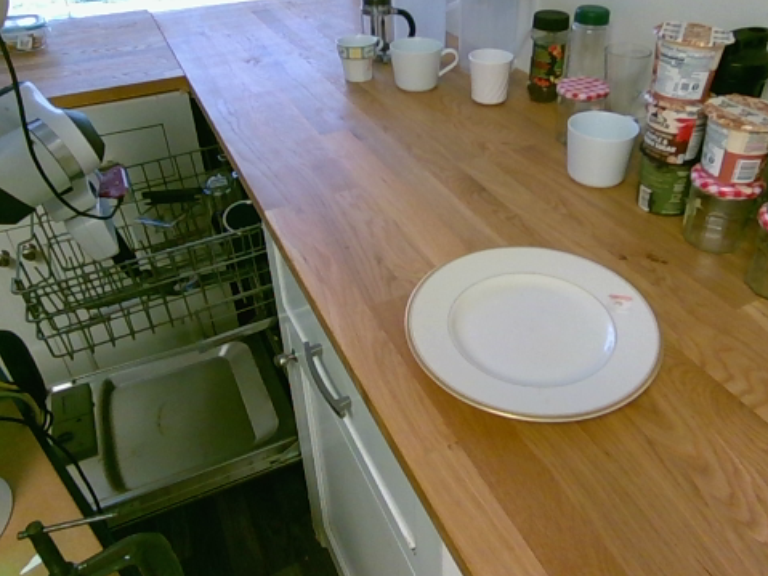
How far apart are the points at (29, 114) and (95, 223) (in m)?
0.171
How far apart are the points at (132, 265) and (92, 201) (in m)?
0.185
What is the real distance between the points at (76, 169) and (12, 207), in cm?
8.8
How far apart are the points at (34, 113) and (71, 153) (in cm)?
7.9
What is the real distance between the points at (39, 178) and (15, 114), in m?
0.121
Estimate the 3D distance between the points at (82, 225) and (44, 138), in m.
0.152
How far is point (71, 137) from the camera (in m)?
0.807
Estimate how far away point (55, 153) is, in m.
0.791
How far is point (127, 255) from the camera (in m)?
1.025
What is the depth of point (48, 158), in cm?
78.5
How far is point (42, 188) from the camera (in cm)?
78.1
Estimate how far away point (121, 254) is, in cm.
101.6
